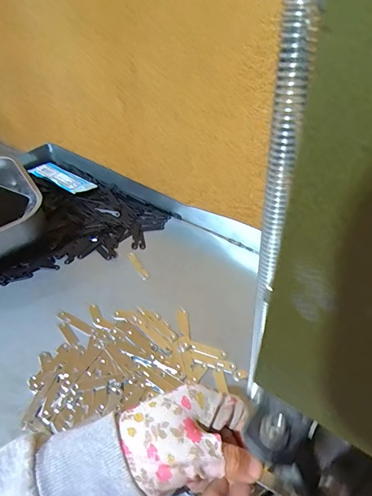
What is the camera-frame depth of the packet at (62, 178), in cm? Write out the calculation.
Opposite edges: (27, 171), (97, 187)
True size across the view ≈ 11.8 cm
Size in the image = √((97 - 27)² + (187 - 171)²) = 72 px
Focal length ≈ 370 px
Depth = focal length · true size / size in the image = 370 · 11.8 / 72 = 60.6 cm
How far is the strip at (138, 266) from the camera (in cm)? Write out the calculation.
Opposite edges: (129, 252), (147, 279)
True size across the view ≈ 4.2 cm
Size in the image = √((147 - 129)² + (279 - 252)²) = 32 px
Depth = focal length · true size / size in the image = 370 · 4.2 / 32 = 48.6 cm
